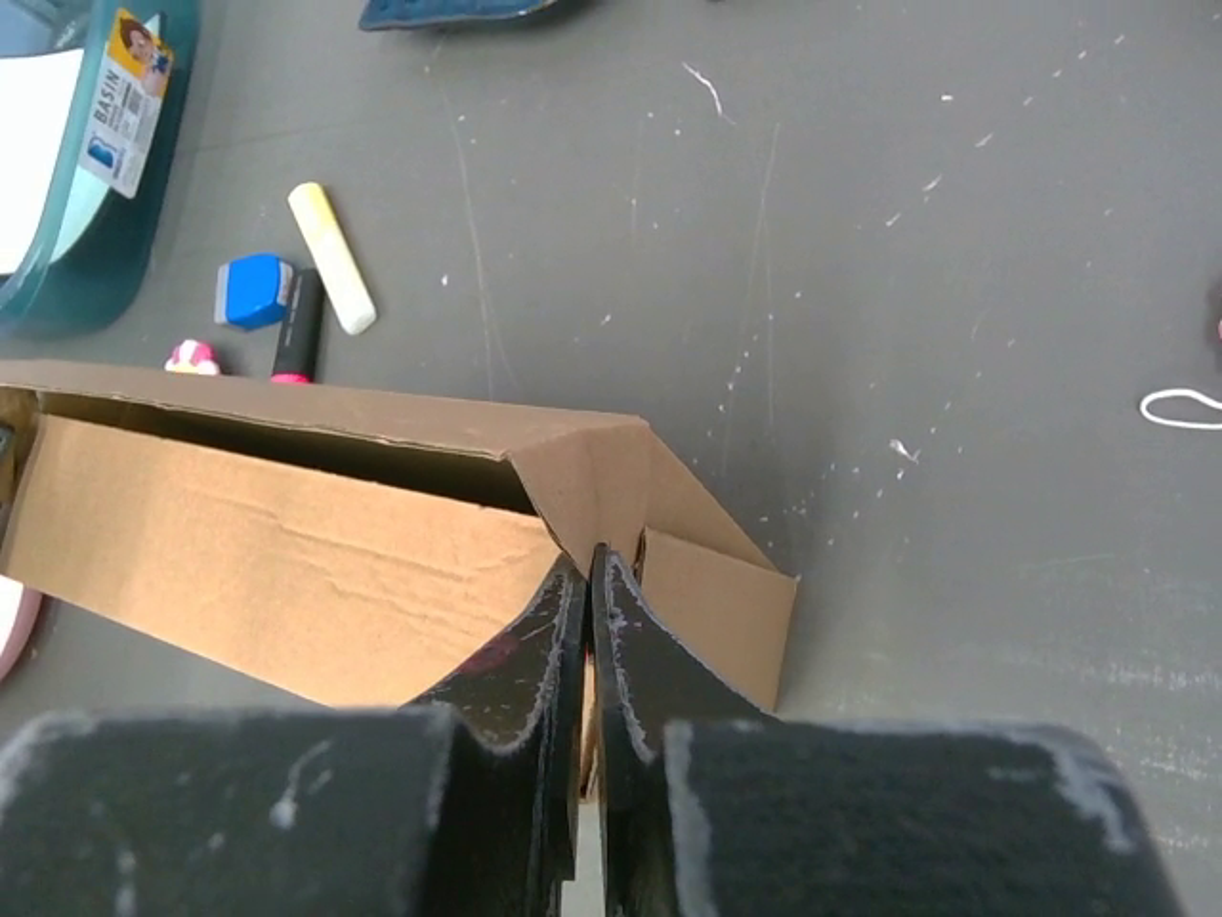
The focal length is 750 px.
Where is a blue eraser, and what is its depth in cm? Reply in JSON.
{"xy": [256, 281], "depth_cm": 48.1}
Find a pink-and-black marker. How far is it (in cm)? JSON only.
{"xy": [294, 363], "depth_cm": 46.1}
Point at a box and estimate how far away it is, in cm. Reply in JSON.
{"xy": [325, 539], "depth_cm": 20.1}
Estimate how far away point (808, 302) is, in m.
0.35
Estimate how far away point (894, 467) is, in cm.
31.8
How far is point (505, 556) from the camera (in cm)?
17.5
